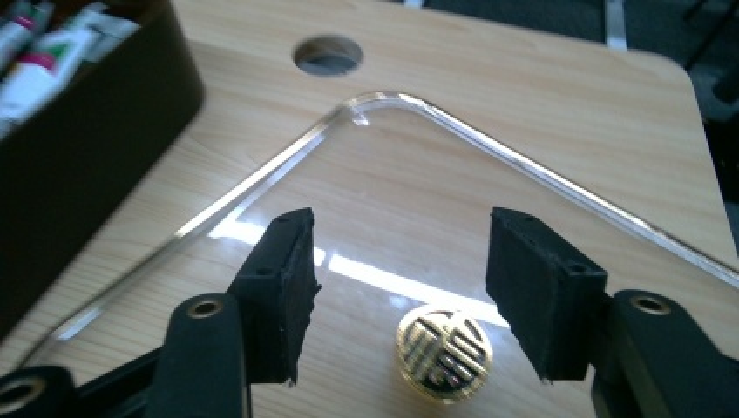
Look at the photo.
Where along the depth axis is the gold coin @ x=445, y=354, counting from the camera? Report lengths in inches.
5.3 in
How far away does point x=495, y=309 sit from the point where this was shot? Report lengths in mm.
171 mm
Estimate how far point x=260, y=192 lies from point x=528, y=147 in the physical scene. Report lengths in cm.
15.9 cm
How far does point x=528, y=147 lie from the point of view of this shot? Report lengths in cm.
22.8 cm
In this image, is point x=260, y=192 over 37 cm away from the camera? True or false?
false
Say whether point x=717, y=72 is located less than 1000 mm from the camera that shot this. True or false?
false
